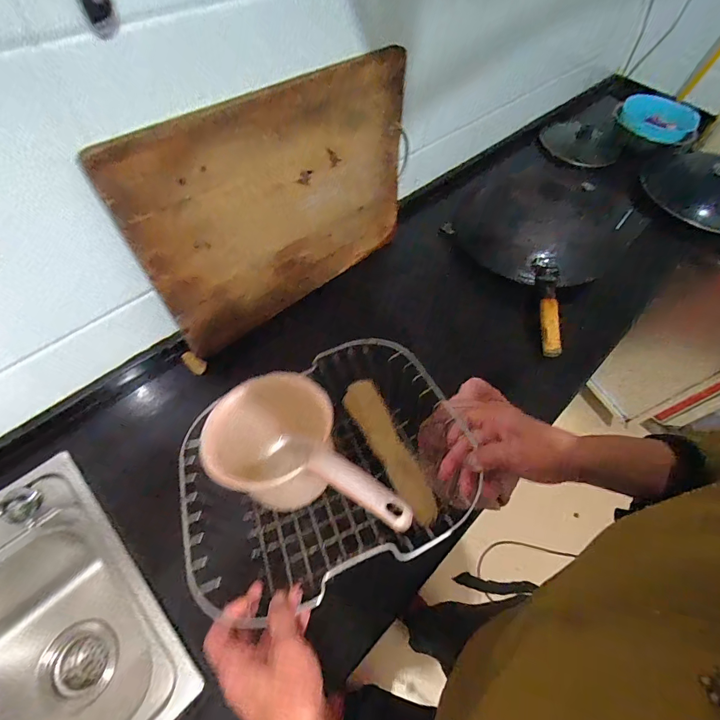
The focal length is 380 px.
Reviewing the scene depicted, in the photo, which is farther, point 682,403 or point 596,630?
point 682,403

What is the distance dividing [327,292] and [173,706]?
662 mm

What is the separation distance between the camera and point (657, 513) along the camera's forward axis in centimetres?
26.3

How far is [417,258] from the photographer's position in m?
0.900

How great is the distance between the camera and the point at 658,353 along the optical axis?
120.7 cm

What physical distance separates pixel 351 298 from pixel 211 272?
334 millimetres

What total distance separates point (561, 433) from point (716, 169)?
1.037 metres

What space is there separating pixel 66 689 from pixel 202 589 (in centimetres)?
47.6

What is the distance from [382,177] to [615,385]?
3.672 ft

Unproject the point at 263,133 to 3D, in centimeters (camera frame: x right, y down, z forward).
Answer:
(-12.6, -29.7, 50.0)

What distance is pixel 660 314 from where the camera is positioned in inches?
44.94

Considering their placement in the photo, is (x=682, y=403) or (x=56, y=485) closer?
(x=56, y=485)

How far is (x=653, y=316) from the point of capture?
1157mm

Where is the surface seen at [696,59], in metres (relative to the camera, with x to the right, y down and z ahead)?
(0.975, -0.872, 1.106)

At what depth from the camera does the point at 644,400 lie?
1.298m

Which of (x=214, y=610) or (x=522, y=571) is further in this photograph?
(x=522, y=571)

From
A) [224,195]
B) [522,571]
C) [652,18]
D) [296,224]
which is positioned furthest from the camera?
[652,18]

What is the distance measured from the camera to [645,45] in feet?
3.333

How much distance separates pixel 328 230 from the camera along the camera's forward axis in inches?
27.42

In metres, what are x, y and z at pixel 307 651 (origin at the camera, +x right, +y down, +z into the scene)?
(-0.041, 0.227, 0.297)

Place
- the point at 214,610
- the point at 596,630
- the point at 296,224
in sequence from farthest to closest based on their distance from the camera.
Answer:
the point at 296,224
the point at 214,610
the point at 596,630

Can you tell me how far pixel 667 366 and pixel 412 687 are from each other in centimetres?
123.7

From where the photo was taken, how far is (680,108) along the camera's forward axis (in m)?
1.044
